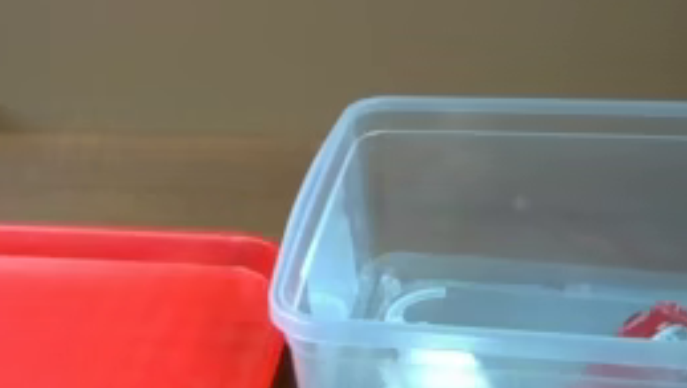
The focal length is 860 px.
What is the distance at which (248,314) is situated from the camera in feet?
1.43

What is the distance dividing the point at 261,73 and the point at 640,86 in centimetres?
26.3

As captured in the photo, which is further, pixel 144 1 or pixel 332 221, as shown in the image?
pixel 144 1

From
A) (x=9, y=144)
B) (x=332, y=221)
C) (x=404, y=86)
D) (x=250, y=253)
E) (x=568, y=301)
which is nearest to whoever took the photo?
(x=332, y=221)

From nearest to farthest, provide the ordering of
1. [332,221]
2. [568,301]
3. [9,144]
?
[332,221]
[568,301]
[9,144]

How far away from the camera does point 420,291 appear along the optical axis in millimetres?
442

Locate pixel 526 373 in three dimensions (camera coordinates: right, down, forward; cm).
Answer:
(5.5, 5.3, 25.7)

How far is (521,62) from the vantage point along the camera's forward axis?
577 millimetres

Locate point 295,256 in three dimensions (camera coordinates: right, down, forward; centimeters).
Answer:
(-1.6, 2.1, 29.8)

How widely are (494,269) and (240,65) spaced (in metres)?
0.26

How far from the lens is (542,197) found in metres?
0.42

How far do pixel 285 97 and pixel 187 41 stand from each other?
0.259 ft

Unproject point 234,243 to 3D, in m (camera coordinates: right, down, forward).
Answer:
(-0.059, 0.027, 0.479)

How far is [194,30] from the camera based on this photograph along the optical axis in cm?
60.4

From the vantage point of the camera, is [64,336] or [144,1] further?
[144,1]

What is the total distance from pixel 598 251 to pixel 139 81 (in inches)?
14.10

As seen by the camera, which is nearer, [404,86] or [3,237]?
[3,237]

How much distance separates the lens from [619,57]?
565mm

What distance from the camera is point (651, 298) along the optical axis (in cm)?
42.7

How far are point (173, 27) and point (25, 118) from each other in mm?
146

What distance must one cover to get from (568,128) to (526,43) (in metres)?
0.19

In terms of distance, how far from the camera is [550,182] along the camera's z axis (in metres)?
0.41

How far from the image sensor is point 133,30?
612 millimetres
